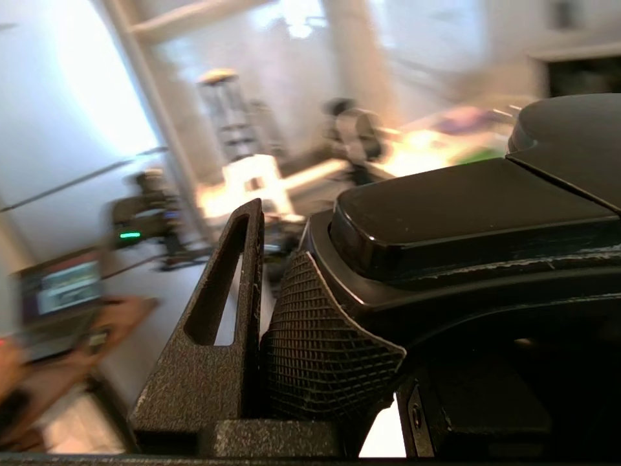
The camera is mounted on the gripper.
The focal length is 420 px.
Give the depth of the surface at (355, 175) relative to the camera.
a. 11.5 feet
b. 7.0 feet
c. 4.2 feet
c.
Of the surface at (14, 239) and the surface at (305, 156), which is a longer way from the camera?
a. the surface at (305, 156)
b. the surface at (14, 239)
a.
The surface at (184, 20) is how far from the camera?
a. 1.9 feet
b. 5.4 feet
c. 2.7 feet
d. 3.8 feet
b.
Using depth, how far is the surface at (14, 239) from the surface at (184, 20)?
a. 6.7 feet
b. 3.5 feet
b.
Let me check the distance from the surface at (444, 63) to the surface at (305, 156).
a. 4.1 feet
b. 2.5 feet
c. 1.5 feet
b.
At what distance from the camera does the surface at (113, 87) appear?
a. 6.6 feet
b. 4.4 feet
b.
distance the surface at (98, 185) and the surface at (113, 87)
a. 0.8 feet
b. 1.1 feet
b.
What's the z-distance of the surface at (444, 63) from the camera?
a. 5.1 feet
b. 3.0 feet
a.
